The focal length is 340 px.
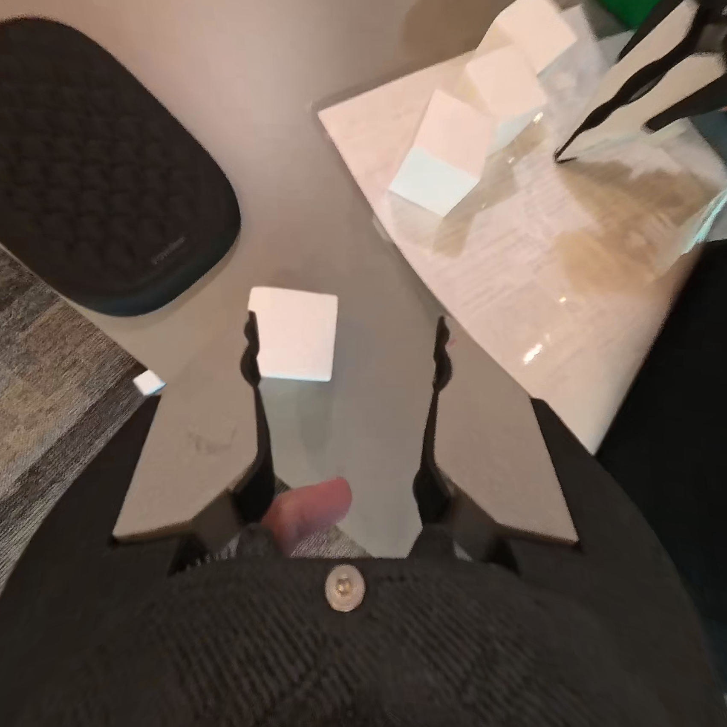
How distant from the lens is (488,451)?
0.08 meters

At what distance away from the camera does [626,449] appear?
10.32 inches

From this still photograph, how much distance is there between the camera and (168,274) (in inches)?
7.96

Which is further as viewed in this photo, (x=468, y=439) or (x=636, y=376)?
(x=636, y=376)

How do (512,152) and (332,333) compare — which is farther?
(512,152)

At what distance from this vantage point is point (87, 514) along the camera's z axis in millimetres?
62

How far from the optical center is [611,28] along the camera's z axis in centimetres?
32.4

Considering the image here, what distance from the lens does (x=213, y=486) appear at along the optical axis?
68 millimetres

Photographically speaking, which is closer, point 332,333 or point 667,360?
point 332,333

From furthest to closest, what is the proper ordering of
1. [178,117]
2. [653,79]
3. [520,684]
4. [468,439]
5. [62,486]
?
1. [62,486]
2. [653,79]
3. [178,117]
4. [468,439]
5. [520,684]

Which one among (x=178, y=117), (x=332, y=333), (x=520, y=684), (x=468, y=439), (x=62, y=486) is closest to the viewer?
(x=520, y=684)

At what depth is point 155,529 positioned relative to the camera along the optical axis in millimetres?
60

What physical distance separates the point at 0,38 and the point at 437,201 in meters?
0.29

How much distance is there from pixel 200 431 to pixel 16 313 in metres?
1.17

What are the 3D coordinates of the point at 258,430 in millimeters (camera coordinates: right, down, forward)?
(-25, 15, 80)

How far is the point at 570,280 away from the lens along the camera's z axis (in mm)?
278

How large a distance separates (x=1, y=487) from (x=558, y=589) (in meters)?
1.24

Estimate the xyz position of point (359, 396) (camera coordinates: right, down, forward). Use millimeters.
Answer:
(-4, 23, 244)

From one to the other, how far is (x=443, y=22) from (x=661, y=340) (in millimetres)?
318

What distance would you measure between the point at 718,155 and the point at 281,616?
0.52 m

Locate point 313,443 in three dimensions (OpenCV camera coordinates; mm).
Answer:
(-35, 54, 235)

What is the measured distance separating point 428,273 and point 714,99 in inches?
7.53

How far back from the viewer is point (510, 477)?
2.85 inches
